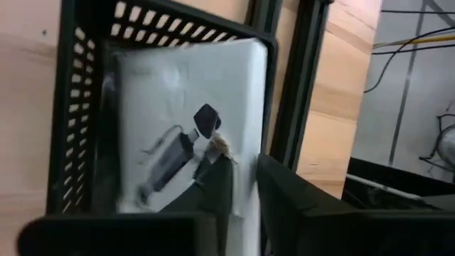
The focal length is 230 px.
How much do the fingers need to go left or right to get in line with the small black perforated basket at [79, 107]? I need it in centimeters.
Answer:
That's 9.0 centimeters left.
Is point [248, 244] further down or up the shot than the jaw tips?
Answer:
In the shot, point [248, 244] appears further down.
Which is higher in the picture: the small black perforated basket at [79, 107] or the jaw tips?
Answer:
The small black perforated basket at [79, 107] is higher in the picture.
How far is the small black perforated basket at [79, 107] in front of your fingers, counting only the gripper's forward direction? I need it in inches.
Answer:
It's 0.9 inches.
